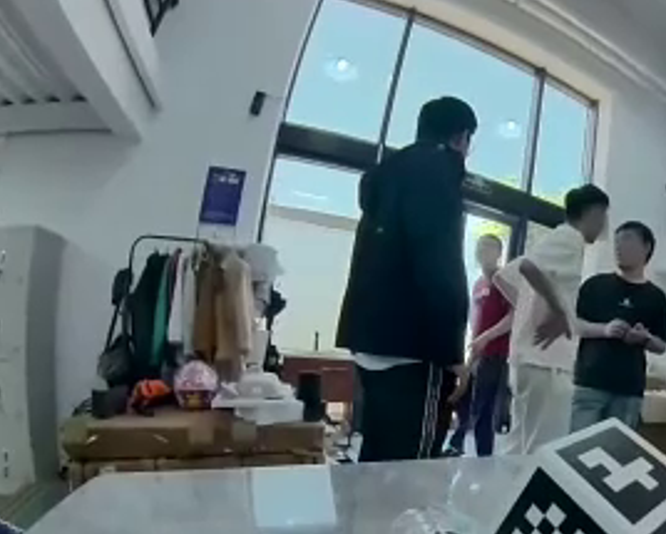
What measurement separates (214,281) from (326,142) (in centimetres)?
164.9

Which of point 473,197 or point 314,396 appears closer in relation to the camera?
point 314,396

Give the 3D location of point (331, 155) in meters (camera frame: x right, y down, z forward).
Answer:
(-0.038, -0.997, 3.627)

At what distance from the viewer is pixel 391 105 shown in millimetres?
3770

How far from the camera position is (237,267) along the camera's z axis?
276.4 cm

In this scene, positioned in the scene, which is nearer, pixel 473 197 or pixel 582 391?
pixel 582 391

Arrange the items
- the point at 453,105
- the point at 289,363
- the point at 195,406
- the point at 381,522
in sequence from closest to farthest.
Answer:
1. the point at 381,522
2. the point at 453,105
3. the point at 195,406
4. the point at 289,363

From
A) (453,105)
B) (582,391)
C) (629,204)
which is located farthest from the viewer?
(629,204)

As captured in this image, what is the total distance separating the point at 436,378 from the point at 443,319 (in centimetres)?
17.8

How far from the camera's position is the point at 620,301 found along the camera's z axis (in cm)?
152.9

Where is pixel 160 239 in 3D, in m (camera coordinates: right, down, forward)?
(-1.247, -0.235, 2.952)

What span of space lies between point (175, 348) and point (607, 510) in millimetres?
2692

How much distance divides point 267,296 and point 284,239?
0.825m

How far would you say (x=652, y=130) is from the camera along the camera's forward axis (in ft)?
12.587

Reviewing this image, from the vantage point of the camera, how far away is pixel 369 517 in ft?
1.401

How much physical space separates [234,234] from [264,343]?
926 millimetres

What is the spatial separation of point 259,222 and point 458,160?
8.053 ft

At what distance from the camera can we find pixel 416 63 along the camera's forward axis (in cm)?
389.4

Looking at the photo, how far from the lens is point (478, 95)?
393.5cm

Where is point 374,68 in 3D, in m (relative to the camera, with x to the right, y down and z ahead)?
(0.281, -1.958, 3.822)

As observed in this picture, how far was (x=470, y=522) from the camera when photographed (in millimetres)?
384

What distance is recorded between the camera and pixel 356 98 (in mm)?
3757
